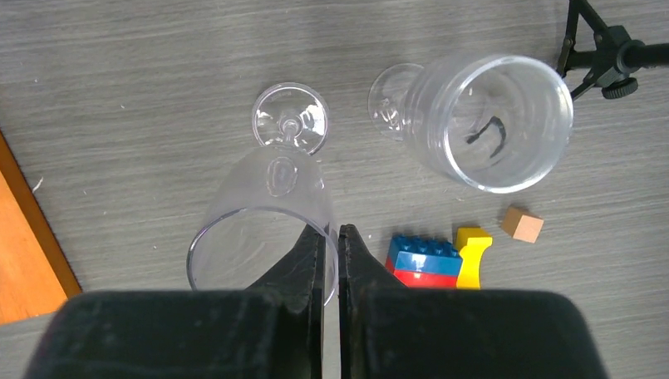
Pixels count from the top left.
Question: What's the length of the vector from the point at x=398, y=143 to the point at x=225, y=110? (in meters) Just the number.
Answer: 0.157

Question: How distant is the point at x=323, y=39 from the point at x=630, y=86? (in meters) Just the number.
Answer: 0.238

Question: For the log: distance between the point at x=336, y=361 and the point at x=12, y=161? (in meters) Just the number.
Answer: 0.360

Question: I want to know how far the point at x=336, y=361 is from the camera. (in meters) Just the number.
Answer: 0.394

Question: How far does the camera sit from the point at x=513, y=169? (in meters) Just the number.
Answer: 0.165

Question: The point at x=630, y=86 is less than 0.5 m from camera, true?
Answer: yes

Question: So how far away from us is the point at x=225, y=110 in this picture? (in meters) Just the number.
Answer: 0.314

